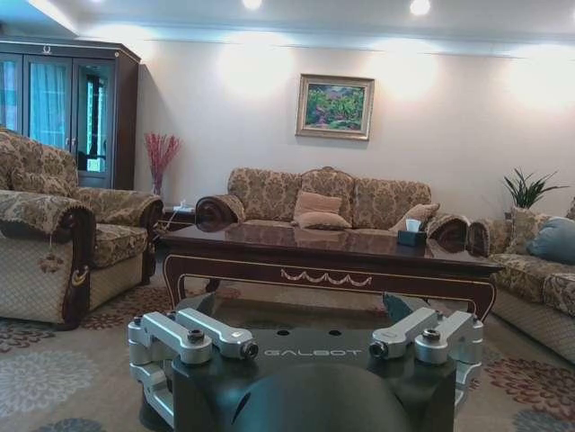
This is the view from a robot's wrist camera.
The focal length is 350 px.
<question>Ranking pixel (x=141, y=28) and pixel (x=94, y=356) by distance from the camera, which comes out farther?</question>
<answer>Looks like pixel (x=141, y=28).</answer>
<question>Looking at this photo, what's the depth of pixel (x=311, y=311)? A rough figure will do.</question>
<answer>The camera is 2.3 m from pixel (x=311, y=311).</answer>
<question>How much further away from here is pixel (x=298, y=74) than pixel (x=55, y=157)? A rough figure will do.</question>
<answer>Roughly 1.4 m.</answer>
